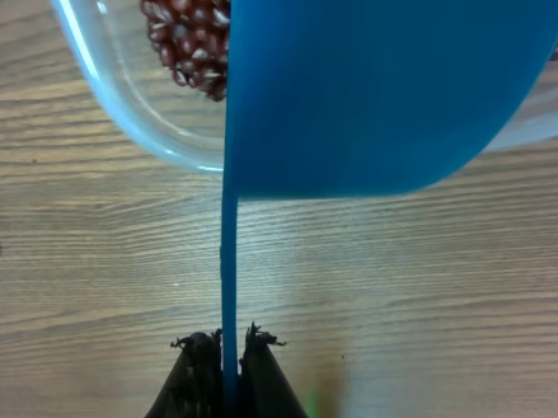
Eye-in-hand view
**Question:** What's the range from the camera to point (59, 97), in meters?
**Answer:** 0.194

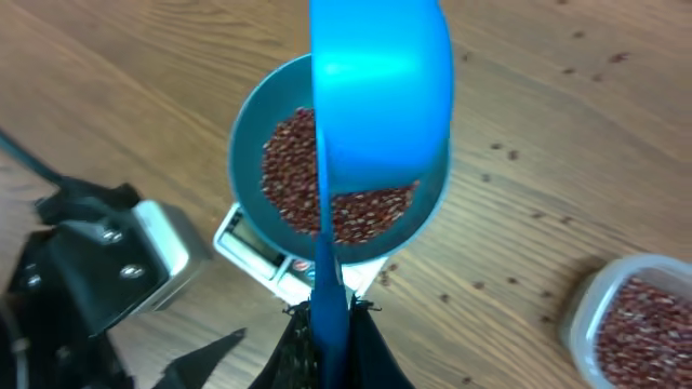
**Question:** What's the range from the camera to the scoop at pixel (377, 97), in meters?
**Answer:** 0.095

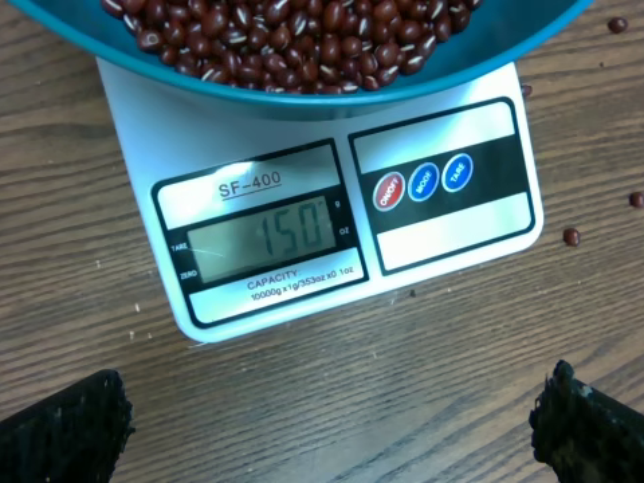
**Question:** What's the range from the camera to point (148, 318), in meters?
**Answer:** 0.176

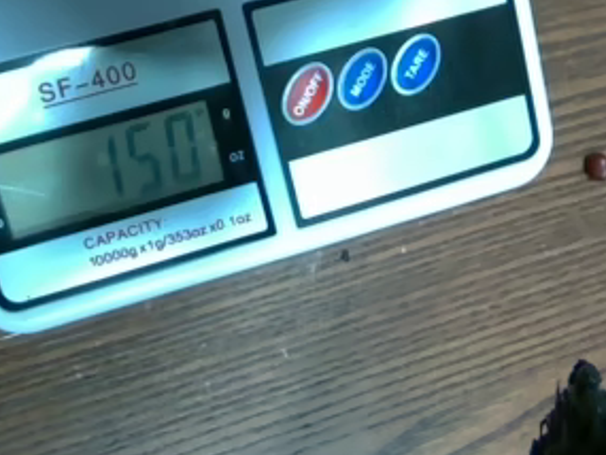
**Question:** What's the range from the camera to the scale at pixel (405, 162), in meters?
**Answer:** 0.176

